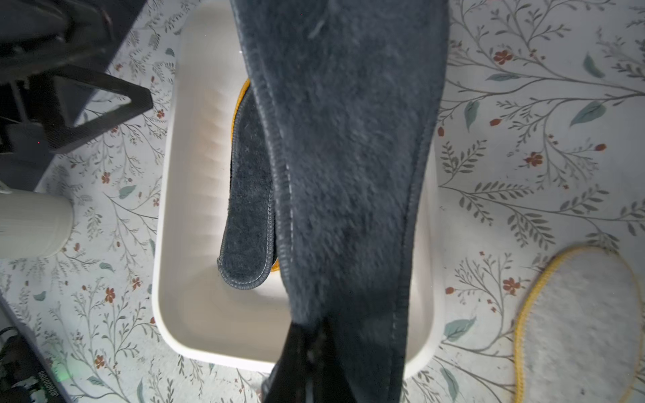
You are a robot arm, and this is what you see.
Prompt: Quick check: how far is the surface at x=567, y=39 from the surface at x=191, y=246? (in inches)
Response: roughly 17.0 inches

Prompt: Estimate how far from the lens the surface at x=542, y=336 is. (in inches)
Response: roughly 7.5 inches

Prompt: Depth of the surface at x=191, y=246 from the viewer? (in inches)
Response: roughly 9.6 inches

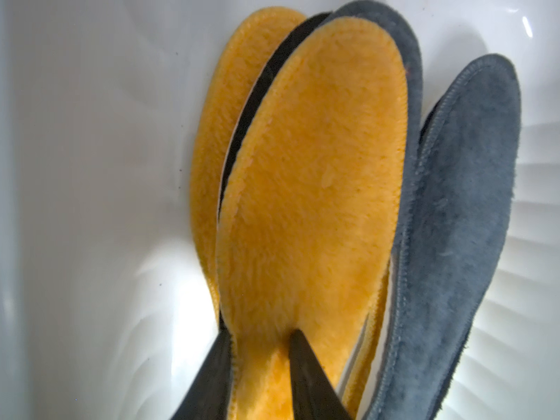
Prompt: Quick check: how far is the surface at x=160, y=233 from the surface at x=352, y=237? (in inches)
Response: roughly 3.4 inches

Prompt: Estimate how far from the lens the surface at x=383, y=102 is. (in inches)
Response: roughly 3.8 inches

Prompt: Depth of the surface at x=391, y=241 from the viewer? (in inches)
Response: roughly 4.3 inches

